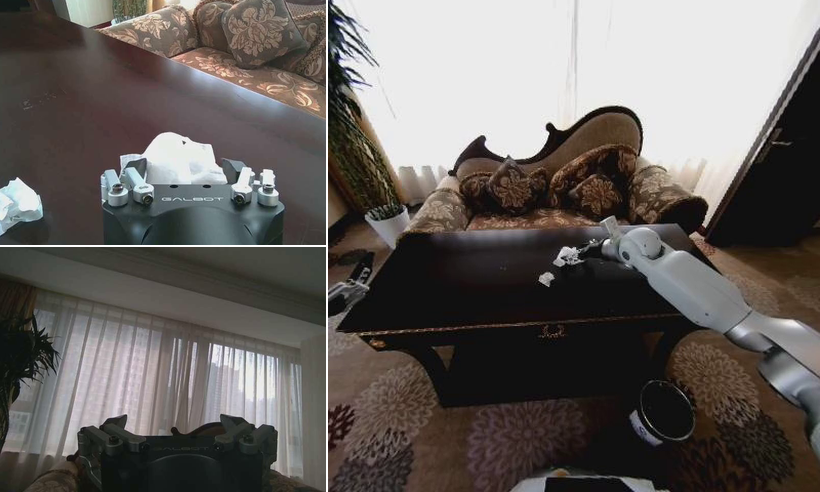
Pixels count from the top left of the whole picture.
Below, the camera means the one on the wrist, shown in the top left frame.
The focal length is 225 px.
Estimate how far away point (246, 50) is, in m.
1.141
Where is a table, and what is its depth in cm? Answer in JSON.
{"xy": [79, 88], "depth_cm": 34.7}
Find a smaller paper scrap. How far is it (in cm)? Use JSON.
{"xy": [15, 202], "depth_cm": 17.2}
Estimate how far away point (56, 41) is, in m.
0.484
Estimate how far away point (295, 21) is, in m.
1.142
